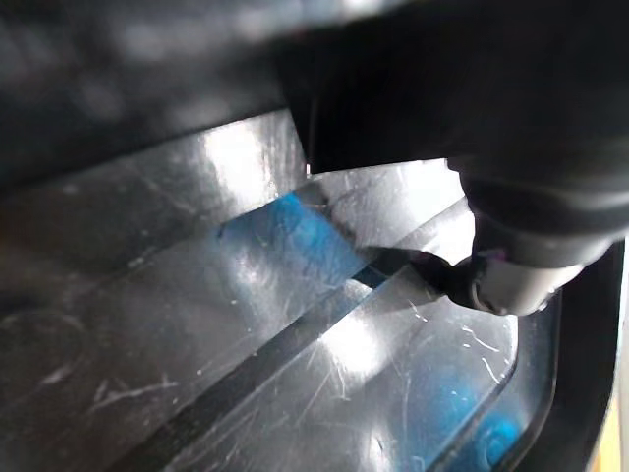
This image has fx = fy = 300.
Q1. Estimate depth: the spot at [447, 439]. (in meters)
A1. roughly 0.116 meters

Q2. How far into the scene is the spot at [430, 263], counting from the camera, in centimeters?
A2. roughly 11.6 centimeters

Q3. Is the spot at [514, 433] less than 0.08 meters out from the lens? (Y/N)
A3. N

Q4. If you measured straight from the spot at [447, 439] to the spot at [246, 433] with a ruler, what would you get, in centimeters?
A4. roughly 8.7 centimeters

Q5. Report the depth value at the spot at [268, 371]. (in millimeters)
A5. roughly 70 millimeters

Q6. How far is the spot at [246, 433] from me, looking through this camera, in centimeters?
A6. roughly 7.0 centimeters

